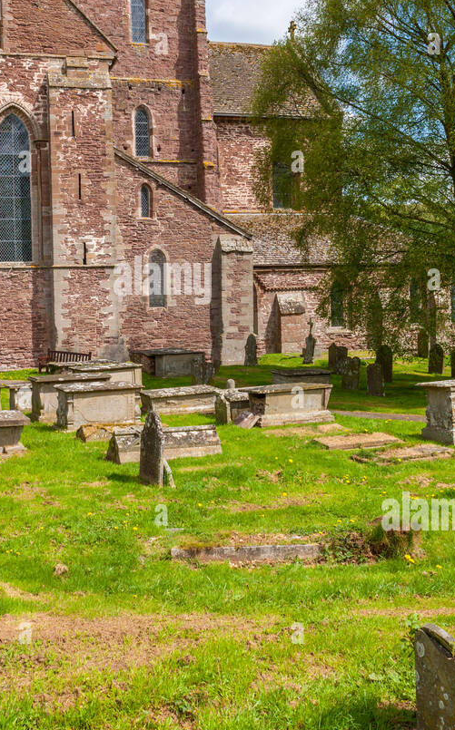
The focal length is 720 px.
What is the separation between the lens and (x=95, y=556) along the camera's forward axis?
8.05 meters

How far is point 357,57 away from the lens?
68.4 feet

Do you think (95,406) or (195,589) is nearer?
(195,589)

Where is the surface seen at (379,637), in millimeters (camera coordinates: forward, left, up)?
(5868, -1161, -2109)

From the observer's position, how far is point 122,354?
81.0 feet

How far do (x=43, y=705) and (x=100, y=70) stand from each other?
23524 mm

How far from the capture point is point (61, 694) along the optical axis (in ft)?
16.0

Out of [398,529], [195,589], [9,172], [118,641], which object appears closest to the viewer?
[118,641]

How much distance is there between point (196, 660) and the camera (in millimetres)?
5390

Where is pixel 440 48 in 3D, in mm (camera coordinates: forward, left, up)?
(20148, -5891, 8793)

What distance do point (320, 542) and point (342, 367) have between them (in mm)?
15300

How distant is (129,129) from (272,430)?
20.4 m

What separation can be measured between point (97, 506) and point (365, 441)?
6208mm

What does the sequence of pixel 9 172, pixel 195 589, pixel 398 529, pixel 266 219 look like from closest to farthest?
pixel 195 589 < pixel 398 529 < pixel 9 172 < pixel 266 219

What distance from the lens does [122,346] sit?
975 inches

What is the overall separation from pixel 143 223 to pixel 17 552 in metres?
19.7

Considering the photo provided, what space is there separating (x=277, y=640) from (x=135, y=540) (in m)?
3.10

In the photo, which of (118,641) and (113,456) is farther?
(113,456)

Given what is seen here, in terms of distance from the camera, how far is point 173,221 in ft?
88.0

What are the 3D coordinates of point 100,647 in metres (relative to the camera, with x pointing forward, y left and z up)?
(5.61, 0.98, -2.16)

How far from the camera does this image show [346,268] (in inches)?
829

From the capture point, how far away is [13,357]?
23756 mm

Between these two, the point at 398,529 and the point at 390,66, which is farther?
the point at 390,66
